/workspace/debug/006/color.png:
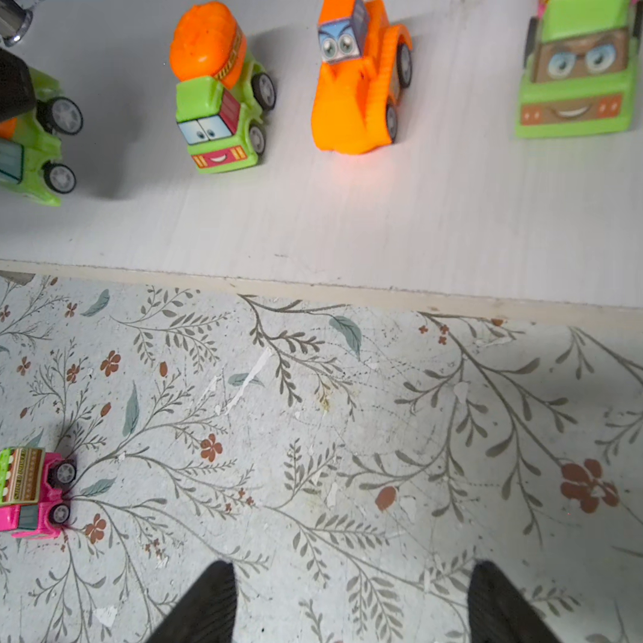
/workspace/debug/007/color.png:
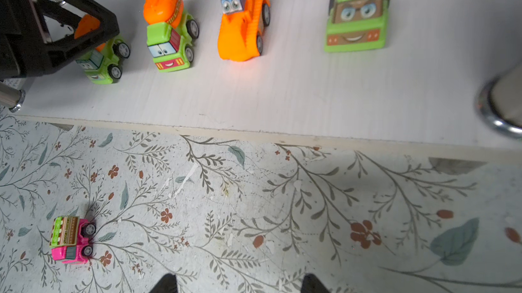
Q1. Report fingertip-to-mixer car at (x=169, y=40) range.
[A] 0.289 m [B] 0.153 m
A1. B

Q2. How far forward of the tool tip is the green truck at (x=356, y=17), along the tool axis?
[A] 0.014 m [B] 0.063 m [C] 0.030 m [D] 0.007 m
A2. B

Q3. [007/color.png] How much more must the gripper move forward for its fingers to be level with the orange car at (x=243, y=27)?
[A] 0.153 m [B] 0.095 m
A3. B

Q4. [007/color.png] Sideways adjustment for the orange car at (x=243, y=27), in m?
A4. right 0.004 m

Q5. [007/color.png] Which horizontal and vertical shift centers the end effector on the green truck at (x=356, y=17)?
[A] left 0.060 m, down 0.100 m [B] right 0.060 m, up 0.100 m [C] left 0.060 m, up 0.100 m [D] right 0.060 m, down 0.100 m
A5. B

